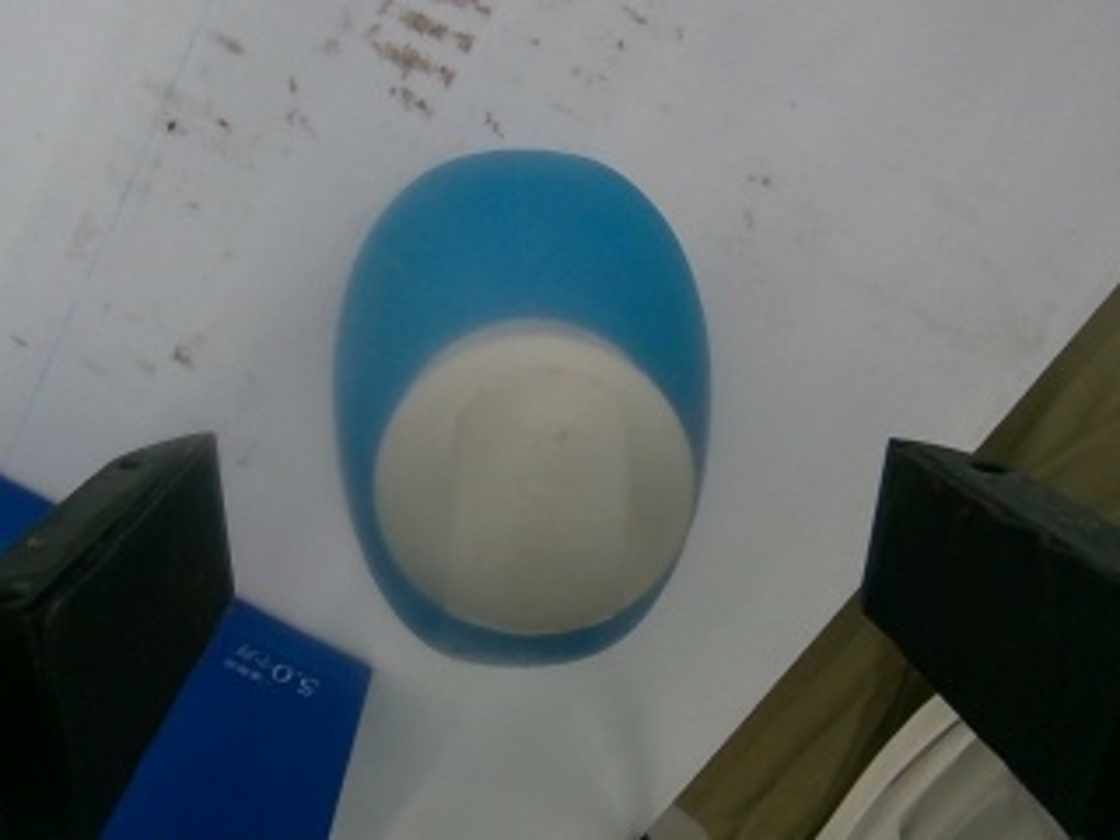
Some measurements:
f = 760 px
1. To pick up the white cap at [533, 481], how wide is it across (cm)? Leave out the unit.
3.1
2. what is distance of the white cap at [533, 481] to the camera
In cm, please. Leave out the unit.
6.7
